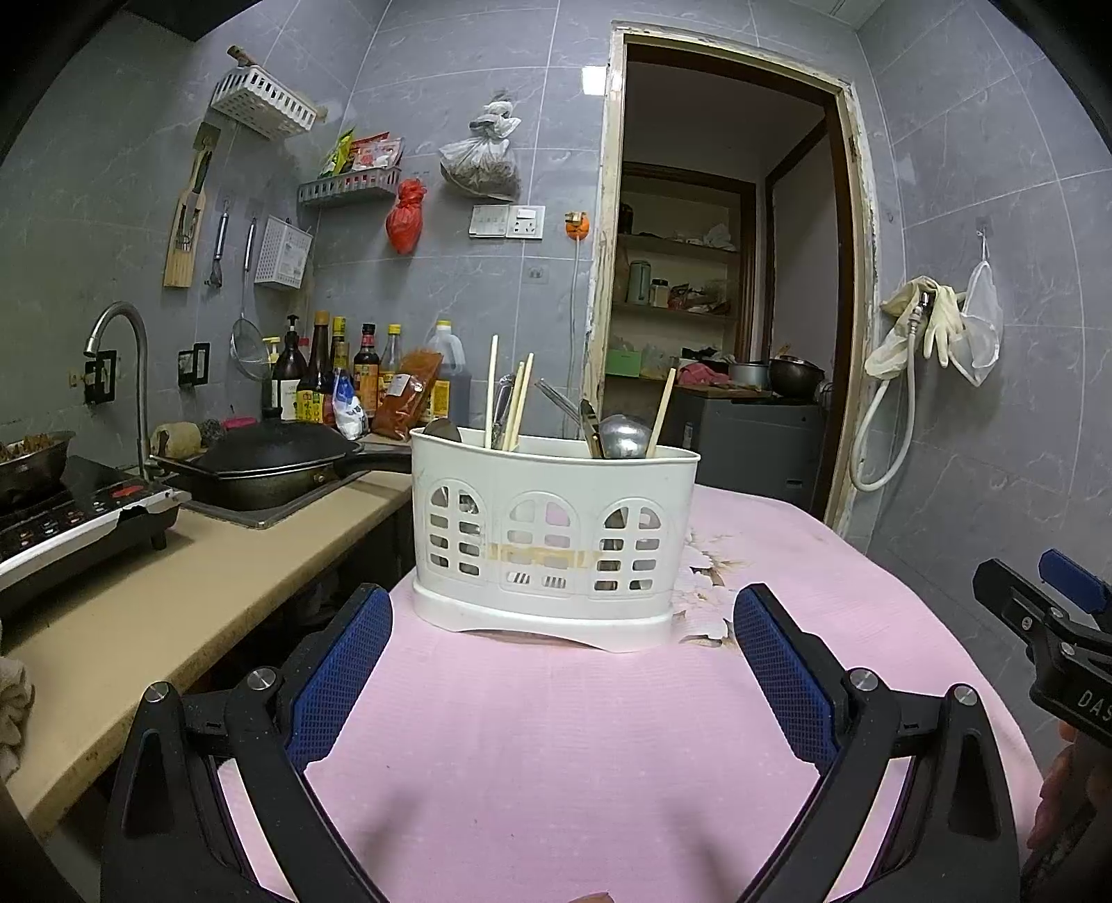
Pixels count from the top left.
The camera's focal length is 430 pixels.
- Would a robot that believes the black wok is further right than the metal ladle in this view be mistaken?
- Yes.
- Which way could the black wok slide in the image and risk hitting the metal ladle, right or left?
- Right.
